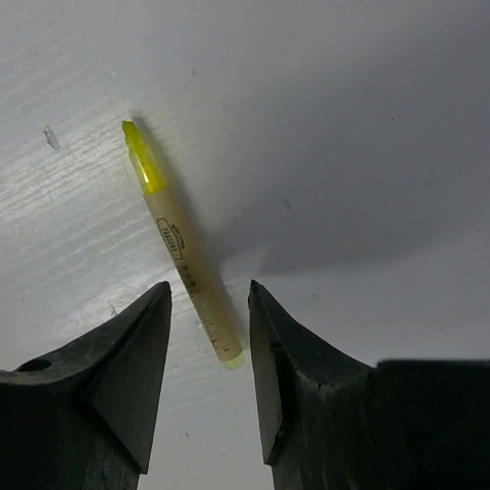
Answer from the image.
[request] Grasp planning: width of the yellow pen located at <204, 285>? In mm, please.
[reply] About 12 millimeters.
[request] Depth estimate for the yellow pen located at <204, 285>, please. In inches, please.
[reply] Somewhere near 6.2 inches.
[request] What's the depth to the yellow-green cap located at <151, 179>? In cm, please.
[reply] 14.2 centimeters or so.
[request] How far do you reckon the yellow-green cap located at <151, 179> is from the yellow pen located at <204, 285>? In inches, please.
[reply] Approximately 1.8 inches.
